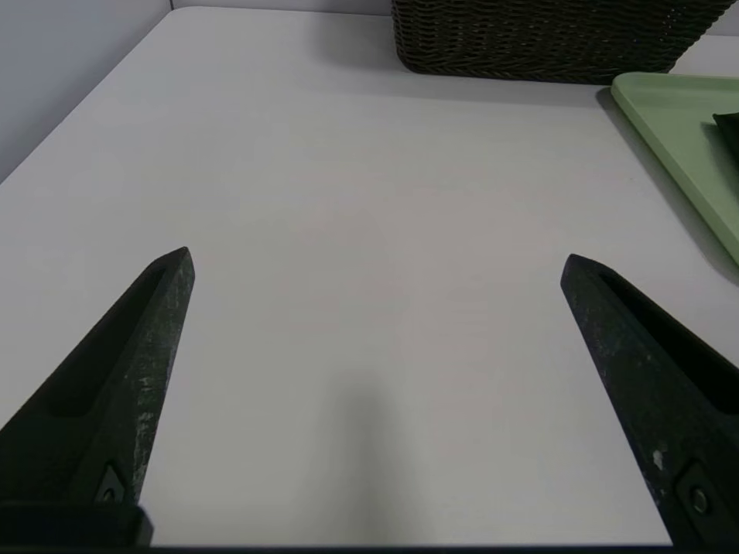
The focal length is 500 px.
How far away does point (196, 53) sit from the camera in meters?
0.453

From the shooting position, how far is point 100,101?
376 mm

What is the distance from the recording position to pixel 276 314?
9.11 inches

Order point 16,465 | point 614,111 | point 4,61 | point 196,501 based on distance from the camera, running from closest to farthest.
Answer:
1. point 16,465
2. point 196,501
3. point 4,61
4. point 614,111

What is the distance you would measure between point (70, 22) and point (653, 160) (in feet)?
1.476

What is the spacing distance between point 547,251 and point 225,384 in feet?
0.603

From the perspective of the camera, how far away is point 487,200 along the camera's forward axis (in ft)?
1.016

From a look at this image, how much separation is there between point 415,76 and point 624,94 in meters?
0.167

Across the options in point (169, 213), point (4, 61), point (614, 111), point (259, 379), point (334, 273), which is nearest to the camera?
point (259, 379)

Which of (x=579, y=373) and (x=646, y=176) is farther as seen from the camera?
(x=646, y=176)

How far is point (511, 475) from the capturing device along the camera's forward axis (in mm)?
184

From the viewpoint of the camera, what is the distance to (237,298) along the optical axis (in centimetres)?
23.7

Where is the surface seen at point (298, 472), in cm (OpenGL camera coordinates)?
(-2.6, -7.0, -17.8)

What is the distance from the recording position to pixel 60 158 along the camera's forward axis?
31.5 cm

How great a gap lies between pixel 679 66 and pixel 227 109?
430mm

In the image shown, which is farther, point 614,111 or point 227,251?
point 614,111

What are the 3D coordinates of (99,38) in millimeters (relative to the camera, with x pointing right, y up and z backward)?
(-237, 209, -421)

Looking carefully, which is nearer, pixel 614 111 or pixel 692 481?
pixel 692 481

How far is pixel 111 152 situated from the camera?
32.3cm

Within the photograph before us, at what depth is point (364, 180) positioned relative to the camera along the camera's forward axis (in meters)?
0.318

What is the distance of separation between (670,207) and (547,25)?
18.2 centimetres

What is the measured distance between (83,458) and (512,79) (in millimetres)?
463

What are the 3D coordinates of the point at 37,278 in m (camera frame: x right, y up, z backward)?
(-0.165, -0.001, -0.236)
